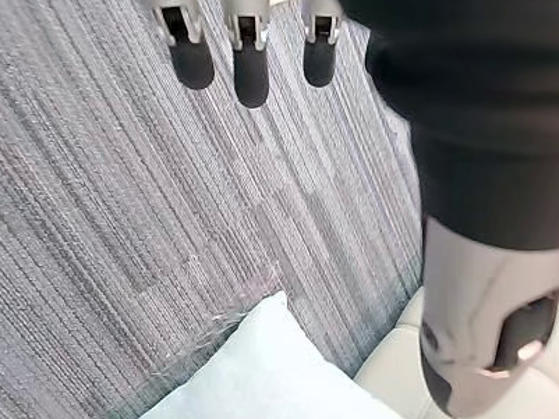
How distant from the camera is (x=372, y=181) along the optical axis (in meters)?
0.805

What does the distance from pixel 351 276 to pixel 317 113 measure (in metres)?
0.307

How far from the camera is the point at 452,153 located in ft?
0.208

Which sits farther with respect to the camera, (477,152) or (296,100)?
(296,100)

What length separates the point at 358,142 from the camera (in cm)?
77.8

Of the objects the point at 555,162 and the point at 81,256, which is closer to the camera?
the point at 555,162

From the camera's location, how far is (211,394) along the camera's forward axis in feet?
1.857

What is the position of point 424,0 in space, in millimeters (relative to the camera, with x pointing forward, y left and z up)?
(52, -19, 27)

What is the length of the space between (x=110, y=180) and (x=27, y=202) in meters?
0.085

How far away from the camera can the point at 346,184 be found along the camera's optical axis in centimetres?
76.3

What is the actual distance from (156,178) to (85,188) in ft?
0.269

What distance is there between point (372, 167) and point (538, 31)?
77.2 cm

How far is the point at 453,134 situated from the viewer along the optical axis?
0.059 meters

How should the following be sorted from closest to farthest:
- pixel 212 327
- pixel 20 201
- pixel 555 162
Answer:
pixel 555 162, pixel 20 201, pixel 212 327

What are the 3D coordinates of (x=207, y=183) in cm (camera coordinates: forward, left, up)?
(59.1, 9.9, 3.8)

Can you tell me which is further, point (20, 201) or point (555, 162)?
point (20, 201)

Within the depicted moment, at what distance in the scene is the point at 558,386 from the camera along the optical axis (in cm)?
61.4

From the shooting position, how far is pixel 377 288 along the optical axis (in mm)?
828

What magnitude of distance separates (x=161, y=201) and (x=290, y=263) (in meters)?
0.241

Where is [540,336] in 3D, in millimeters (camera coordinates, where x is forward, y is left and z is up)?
(92, -58, -28)

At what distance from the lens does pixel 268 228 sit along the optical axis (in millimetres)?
661

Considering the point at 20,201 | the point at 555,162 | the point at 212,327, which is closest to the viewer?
the point at 555,162

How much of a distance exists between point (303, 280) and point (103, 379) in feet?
1.036
